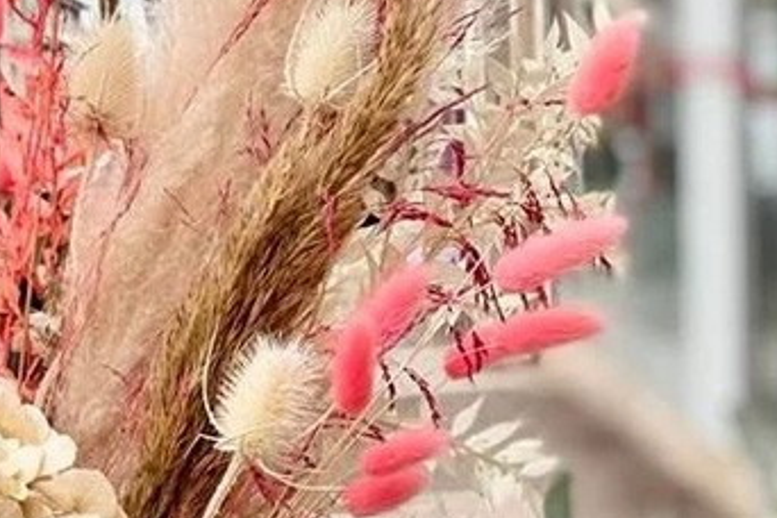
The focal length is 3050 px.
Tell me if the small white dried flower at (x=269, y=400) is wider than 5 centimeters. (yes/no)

No.

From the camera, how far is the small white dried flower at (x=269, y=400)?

That's 1.004 meters.

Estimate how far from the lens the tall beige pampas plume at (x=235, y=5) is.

1.053 meters, roughly.

